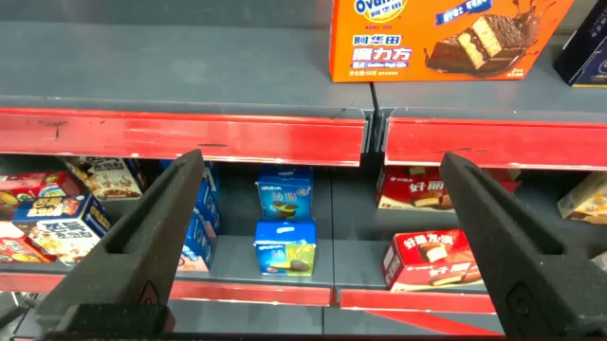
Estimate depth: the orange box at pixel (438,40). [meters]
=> 0.257m
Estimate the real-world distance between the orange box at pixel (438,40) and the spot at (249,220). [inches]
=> 20.6in
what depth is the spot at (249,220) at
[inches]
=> 26.5in
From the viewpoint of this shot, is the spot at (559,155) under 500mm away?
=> Yes
